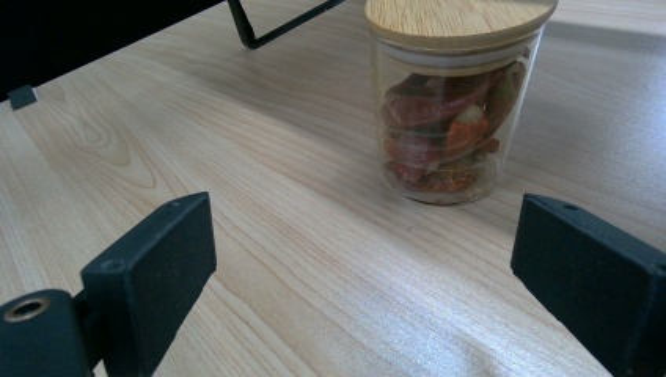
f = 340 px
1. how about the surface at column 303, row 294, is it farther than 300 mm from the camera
No.
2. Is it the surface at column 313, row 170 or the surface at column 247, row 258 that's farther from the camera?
The surface at column 313, row 170.
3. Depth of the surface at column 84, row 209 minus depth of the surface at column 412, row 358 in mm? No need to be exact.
80 mm.
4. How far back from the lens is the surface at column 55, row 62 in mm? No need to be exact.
352 mm.
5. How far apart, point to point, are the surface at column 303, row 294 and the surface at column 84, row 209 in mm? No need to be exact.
145 mm.
